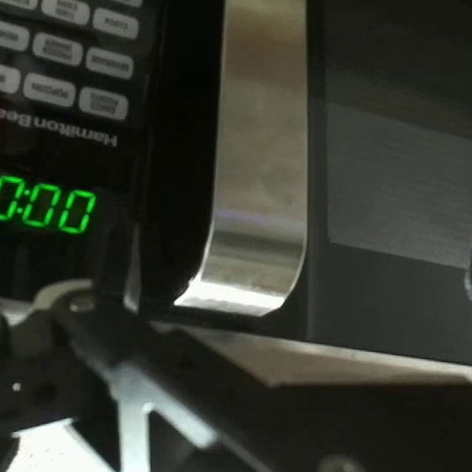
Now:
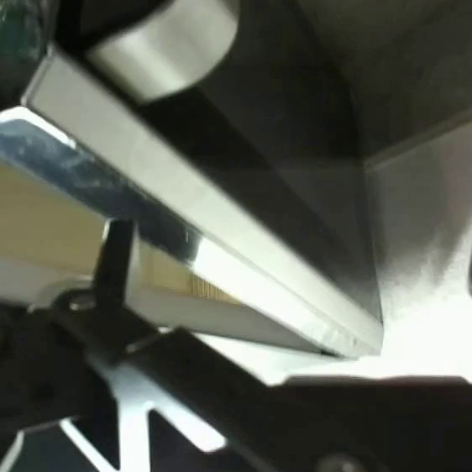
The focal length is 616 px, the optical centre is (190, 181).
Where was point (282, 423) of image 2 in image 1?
on the gripper
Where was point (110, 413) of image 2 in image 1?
on the gripper
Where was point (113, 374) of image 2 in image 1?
on the gripper
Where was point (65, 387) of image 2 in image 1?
on the gripper
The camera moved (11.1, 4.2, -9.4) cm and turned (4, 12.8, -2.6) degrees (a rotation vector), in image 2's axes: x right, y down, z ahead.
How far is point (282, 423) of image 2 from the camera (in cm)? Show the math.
Same point in image 1: it moves with the camera, so can't triangulate
Depth by eye ≈ 7.6 cm
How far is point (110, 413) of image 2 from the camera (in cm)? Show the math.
Same point in image 1: it moves with the camera, so can't triangulate
Depth by eye ≈ 10.4 cm
